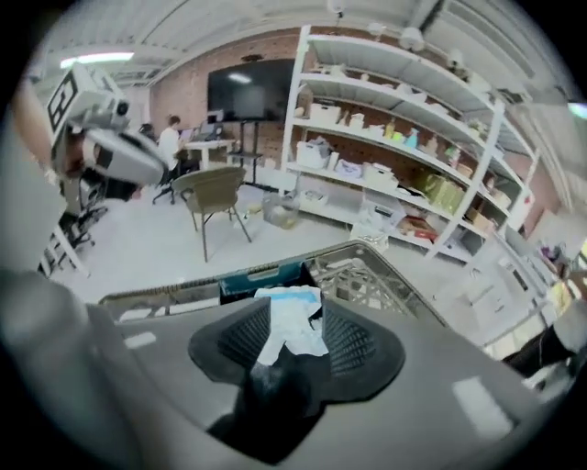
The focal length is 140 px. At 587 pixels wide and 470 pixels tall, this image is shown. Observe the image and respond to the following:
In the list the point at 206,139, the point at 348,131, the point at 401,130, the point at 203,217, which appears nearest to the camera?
the point at 203,217

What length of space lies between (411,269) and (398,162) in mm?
1328

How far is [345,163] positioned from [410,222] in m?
1.088

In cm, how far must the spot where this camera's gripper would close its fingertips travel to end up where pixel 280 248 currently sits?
114.6

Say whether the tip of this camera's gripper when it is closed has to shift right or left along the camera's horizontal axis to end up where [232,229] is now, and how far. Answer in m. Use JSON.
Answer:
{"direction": "left", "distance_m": 0.647}

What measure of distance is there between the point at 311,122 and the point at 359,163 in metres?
0.939

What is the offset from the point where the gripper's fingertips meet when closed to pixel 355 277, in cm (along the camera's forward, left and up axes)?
(17.3, -13.7, -4.8)

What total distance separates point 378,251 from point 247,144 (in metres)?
2.282

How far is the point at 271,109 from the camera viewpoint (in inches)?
47.59

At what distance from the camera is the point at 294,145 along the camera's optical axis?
1711 mm

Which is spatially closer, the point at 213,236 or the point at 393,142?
the point at 393,142

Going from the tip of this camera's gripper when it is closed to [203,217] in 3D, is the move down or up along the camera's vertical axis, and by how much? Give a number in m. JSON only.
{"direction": "up", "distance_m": 0.154}

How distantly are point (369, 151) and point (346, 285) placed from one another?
1892mm

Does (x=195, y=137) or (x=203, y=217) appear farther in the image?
(x=195, y=137)

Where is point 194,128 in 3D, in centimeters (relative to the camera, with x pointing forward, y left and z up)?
(189.7, 190.2, 195.2)

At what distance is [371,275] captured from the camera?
280 millimetres

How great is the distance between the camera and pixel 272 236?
4.440 ft

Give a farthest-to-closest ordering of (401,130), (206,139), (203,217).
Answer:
1. (206,139)
2. (401,130)
3. (203,217)

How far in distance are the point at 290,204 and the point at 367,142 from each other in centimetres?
127.4

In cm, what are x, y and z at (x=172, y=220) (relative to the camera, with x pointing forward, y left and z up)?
(132.0, 145.5, 12.6)

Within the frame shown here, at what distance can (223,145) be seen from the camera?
5.813ft

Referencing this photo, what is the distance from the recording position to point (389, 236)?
5.246 ft

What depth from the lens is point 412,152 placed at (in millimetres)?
896

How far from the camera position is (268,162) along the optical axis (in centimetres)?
202.5

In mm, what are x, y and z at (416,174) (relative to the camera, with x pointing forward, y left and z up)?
(1385, -1579, 737)

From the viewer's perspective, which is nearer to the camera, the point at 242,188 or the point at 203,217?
the point at 203,217

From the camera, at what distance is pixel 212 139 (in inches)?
66.48
